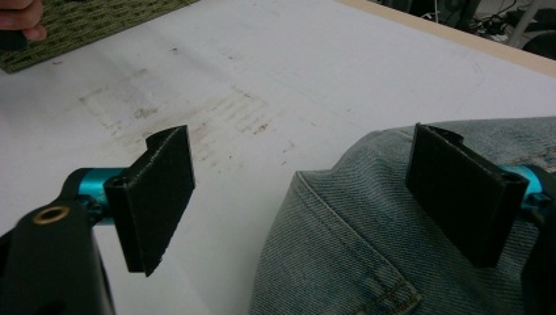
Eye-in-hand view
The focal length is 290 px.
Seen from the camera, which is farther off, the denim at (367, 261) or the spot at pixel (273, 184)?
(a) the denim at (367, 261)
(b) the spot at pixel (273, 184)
(b)
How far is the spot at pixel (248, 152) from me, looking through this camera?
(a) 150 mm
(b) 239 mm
(b)
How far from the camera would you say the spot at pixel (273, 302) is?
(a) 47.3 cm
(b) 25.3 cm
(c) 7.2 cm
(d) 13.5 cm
(d)
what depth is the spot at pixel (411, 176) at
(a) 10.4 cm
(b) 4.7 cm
(a)
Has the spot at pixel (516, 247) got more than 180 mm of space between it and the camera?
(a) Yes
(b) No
(b)
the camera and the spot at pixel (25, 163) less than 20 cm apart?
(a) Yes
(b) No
(b)
